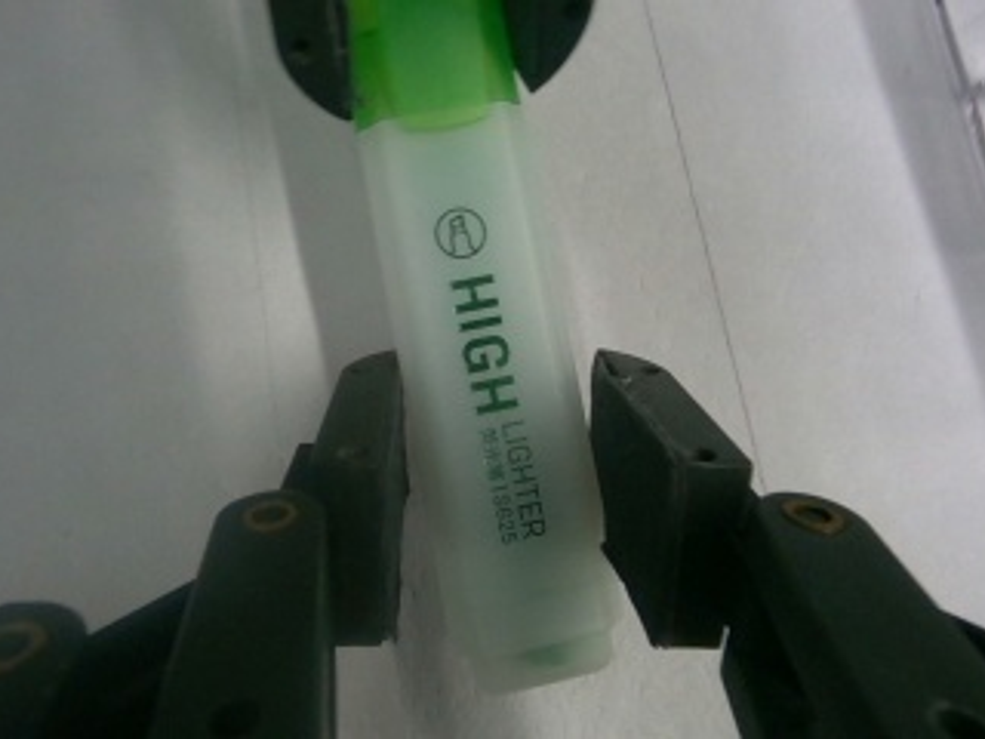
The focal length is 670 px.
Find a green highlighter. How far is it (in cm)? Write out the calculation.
Pixel: (500, 466)
Edge pixels: (399, 352), (563, 321)
Size in pixels = sqrt((563 - 399)^2 + (352 - 321)^2) = 167 px
Real size ≈ 2.1 cm
Distance = focal length * real size / size in pixels = 670 * 2.1 / 167 = 8.4 cm
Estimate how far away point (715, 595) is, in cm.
7.3
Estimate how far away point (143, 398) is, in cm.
11.0
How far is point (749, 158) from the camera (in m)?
0.150
